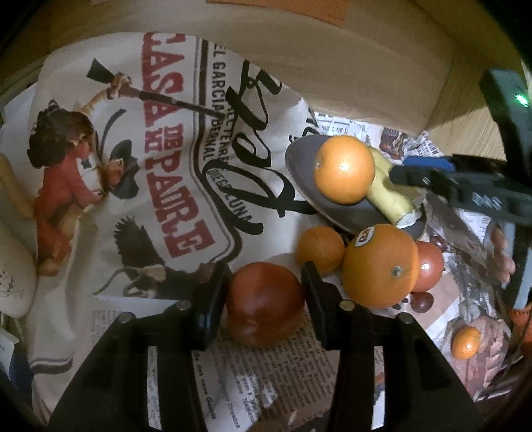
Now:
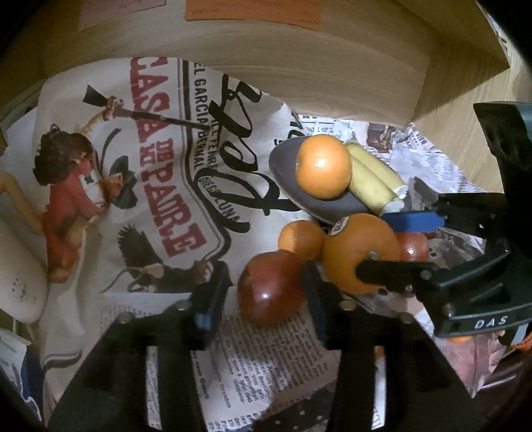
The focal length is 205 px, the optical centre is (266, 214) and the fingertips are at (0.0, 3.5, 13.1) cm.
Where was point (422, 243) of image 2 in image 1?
[438, 258]
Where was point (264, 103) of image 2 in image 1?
[283, 96]
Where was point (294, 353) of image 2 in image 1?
[308, 370]
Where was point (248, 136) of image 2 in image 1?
[263, 129]
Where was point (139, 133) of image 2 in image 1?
[146, 115]
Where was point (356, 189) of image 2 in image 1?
[374, 197]
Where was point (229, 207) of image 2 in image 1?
[240, 205]
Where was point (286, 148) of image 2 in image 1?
[304, 145]
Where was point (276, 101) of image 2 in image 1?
[294, 94]
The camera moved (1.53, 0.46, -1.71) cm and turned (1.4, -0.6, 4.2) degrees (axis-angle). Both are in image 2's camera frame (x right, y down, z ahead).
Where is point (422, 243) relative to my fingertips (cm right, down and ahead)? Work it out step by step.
In image 1: (438, 258)
Lens distortion: too large to triangulate
Depth ≈ 14.1 cm
Right of the camera ≈ 13.8 cm
Down from the camera ≈ 2.6 cm
Offset = (right, down, depth) - fingertips = (13.8, 2.6, 14.1) - (0.0, 3.5, 13.1) = (13.8, -0.9, 1.0) cm
Would closing now pinch that exact spot? no
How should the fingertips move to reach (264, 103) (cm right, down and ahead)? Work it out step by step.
In image 1: (283, 96)
Lens distortion: significant, but it mostly cancels in the depth
With the camera's turn undone = (283, 96) rotated by (-1.4, 0.6, -4.2) degrees = (277, 102)
Disparity in x = 277 - 264 = 13 px
Pixels from centre = 277 - 266 = 11 px
Depth = (focal length × move right - pixels from centre × move ahead) / disparity = (205 × 1.53 - 11 × (-1.71)) / 13 = (313.65 - (-18.81)) / 13 = 332.46 / 13 = 25.6 cm
Right of the camera ≈ -0.2 cm
Down from the camera ≈ -15.4 cm
Offset = (right, down, depth) - fingertips = (-0.2, -15.4, 25.6) - (0.0, 3.5, 13.1) = (-0.2, -18.9, 12.5) cm
Would closing now pinch that exact spot? no
